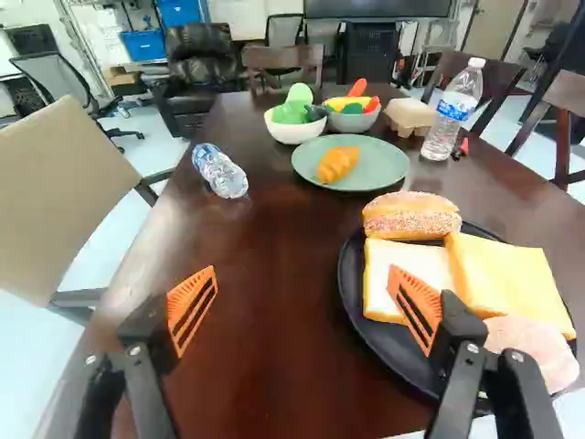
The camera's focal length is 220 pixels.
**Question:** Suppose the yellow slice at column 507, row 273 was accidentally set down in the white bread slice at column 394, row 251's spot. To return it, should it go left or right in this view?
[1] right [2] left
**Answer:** 1

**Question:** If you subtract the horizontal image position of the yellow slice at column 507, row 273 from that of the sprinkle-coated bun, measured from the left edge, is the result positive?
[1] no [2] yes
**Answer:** 1

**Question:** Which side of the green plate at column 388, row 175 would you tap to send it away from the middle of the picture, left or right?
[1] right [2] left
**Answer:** 2

